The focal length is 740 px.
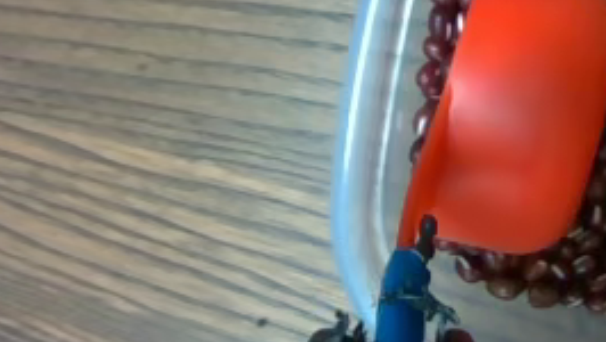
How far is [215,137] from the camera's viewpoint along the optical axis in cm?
24.1

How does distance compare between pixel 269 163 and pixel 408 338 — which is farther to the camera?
pixel 269 163

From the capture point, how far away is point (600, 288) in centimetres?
17.4

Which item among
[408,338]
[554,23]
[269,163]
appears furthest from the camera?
[269,163]

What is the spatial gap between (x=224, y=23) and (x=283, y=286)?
84 mm

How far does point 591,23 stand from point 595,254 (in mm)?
60

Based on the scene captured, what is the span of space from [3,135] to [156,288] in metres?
0.075

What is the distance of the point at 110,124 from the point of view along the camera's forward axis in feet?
0.835

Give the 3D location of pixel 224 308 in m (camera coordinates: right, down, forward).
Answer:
(-0.024, 0.043, 0.248)

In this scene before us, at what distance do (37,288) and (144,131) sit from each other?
0.226 feet

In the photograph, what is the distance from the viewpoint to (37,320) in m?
0.275

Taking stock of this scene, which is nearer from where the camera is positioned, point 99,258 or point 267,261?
point 267,261

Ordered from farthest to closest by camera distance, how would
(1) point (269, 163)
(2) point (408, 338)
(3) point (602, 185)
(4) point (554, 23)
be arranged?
(1) point (269, 163)
(3) point (602, 185)
(4) point (554, 23)
(2) point (408, 338)

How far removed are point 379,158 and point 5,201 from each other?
16.8 cm

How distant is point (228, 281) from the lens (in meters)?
0.246

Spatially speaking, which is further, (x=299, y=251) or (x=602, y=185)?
(x=299, y=251)

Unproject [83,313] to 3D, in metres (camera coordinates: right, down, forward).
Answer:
(-0.072, 0.047, 0.268)

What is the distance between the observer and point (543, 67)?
139 millimetres

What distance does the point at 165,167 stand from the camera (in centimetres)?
24.9

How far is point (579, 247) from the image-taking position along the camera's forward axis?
17.5cm

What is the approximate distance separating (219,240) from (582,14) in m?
0.142

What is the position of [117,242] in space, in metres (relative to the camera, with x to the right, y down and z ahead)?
(-0.060, 0.023, 0.259)

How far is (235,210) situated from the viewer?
24.2cm
